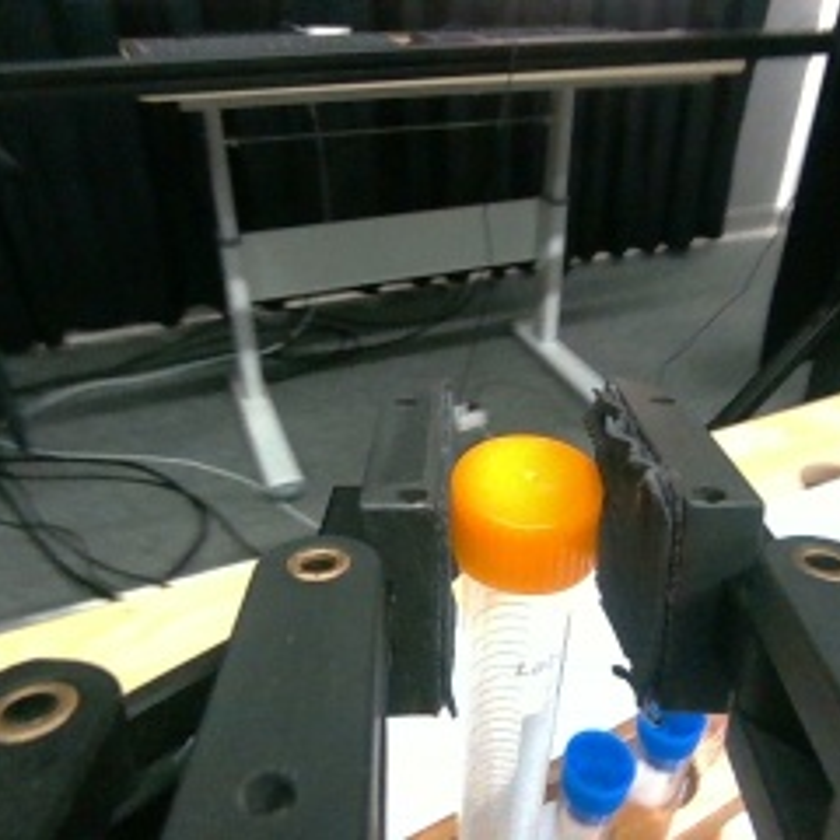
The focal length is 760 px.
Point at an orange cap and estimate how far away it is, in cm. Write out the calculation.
Position in the image: (523, 481)
Endpoints: (525, 435), (525, 593)
Size in pixels = 593 − 435 = 158 px
Real size ≈ 2.0 cm
Distance from the camera = focal length × real size ÷ size in pixels = 760 × 2.0 ÷ 158 = 9.6 cm
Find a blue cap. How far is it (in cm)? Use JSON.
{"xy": [596, 761], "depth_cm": 17.1}
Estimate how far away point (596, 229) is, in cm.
235.1
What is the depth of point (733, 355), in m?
1.92
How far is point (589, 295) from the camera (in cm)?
224.9
